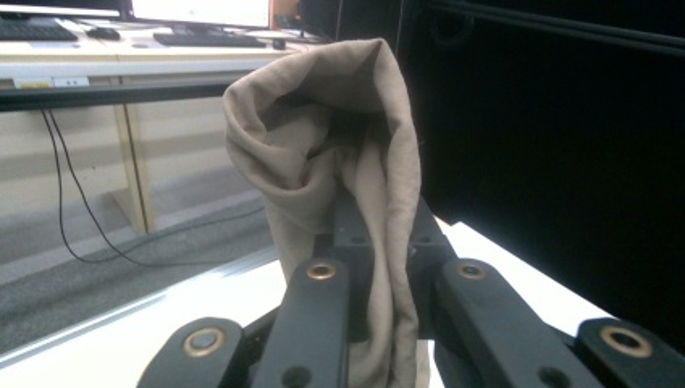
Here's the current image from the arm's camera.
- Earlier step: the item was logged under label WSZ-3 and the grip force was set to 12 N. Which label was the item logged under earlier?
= WSZ-3
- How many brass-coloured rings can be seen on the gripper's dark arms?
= Four
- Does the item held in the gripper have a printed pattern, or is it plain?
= Plain, no print
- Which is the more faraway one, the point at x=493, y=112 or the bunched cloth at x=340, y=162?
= point at x=493, y=112
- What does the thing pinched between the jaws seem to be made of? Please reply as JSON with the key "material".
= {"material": "fabric"}
